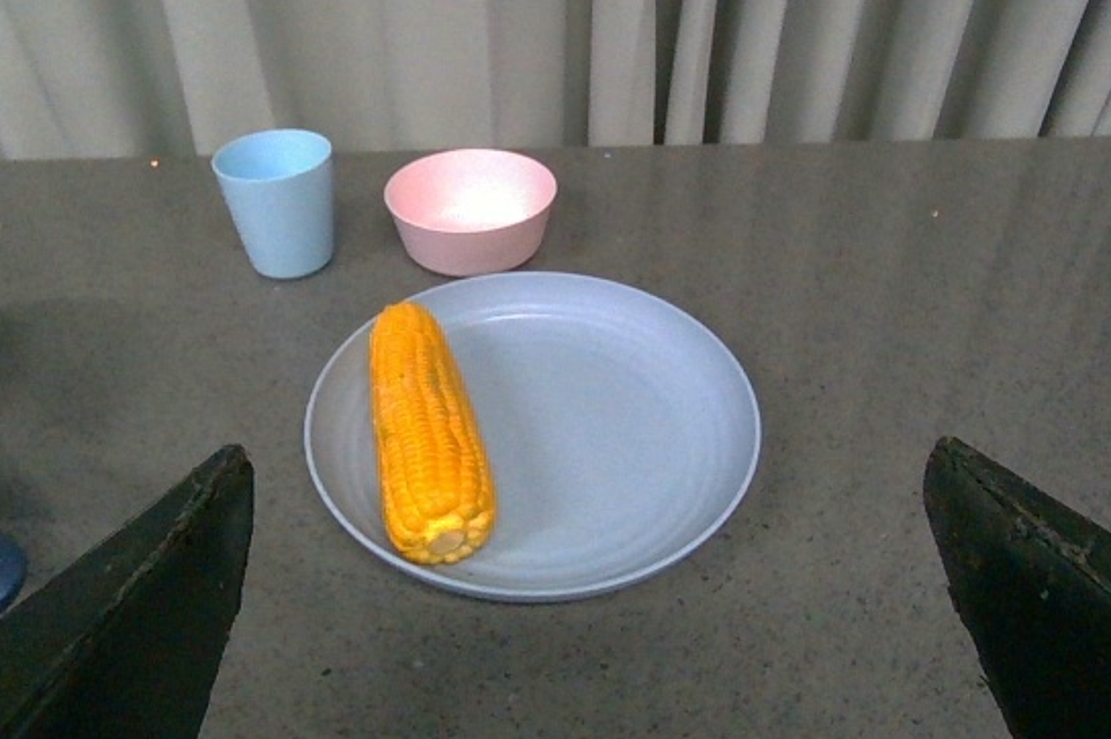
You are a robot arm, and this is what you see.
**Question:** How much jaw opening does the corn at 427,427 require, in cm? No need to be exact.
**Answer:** 5

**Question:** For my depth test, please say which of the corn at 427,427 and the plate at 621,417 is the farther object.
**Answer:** plate

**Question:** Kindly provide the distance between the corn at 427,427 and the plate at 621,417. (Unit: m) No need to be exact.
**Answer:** 0.11

